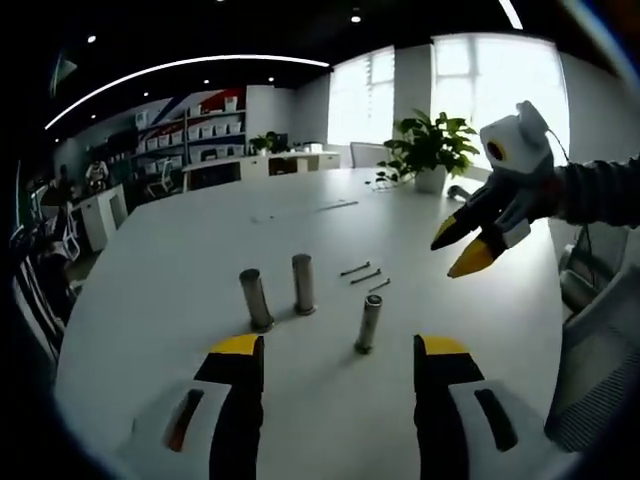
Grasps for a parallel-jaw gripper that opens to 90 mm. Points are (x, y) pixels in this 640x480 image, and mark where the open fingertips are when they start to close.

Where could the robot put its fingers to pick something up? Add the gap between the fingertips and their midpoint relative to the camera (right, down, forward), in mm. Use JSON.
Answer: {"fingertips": [[235, 305], [276, 296]], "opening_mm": 41, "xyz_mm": [-74, 53, 185]}

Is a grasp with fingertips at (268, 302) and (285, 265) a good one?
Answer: No

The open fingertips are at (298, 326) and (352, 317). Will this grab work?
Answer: No

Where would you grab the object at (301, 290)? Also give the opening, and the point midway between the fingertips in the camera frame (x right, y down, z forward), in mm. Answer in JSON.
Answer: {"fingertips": [[284, 285], [322, 283]], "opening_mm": 39, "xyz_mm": [-32, 41, 210]}

